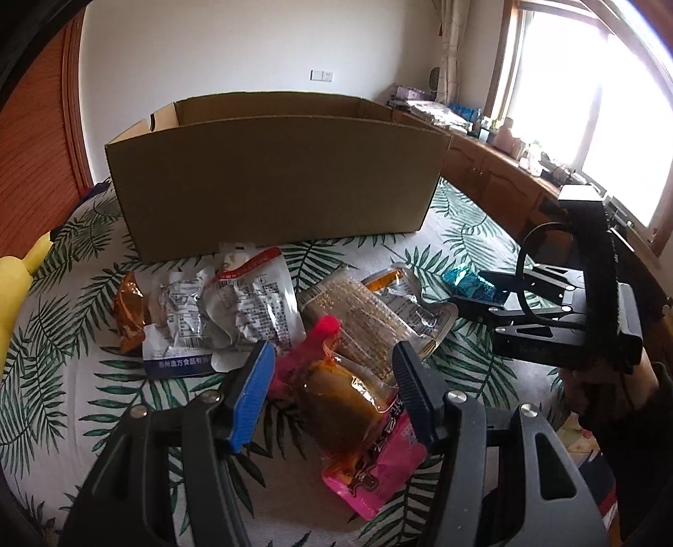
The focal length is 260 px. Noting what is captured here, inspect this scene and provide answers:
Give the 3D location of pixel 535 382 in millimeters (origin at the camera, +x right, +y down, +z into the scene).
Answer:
(175, 90, 161)

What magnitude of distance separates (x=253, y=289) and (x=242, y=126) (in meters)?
0.11

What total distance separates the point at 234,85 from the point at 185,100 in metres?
1.65

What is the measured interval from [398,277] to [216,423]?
177 millimetres

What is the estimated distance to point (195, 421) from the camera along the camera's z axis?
0.06 meters

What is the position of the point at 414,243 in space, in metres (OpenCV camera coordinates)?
(0.088, -0.039, 0.274)

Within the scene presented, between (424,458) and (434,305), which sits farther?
(434,305)

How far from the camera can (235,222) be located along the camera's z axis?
20.3cm

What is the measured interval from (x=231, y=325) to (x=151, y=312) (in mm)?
71

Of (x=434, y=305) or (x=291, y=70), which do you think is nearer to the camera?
(x=434, y=305)

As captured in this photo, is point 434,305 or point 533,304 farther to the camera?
point 533,304

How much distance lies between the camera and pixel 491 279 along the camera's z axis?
217 mm

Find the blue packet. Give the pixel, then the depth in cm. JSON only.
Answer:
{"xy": [462, 282], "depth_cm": 22.7}

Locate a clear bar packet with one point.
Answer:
(366,320)

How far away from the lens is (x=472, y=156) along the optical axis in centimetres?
119.2

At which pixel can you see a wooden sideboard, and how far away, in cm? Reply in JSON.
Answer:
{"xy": [504, 177], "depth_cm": 103.1}

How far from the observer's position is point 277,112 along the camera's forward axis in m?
0.33

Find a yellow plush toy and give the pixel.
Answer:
[17, 269]

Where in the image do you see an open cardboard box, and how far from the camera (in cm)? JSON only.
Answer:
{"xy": [273, 181], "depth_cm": 18.7}

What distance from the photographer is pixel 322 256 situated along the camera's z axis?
238 millimetres

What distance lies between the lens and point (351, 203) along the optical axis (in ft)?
0.76

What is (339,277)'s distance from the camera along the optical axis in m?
0.18
